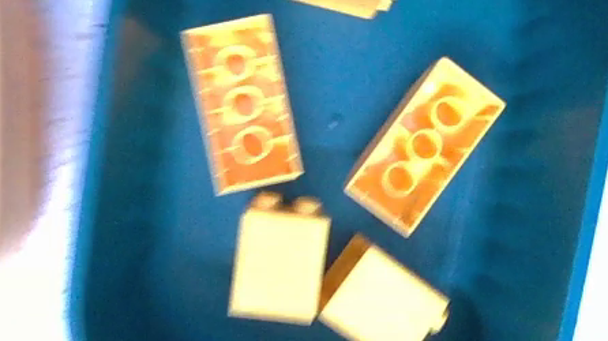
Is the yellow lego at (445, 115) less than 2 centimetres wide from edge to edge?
no

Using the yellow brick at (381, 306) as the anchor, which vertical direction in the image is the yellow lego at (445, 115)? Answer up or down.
up

